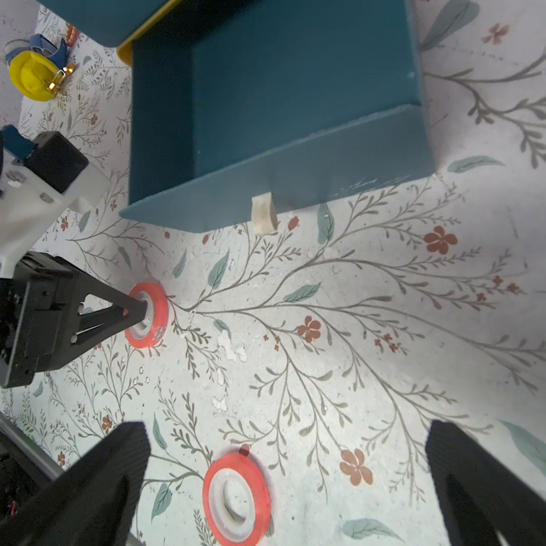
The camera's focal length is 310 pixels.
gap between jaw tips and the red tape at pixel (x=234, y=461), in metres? The distance from the fingertips to the red tape at pixel (x=234, y=461) is 0.140 m.
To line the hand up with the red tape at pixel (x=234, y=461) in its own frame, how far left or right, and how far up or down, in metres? The in-plane displacement from the gripper axis to the red tape at pixel (x=234, y=461) amounts to 0.037 m left and 0.116 m down.
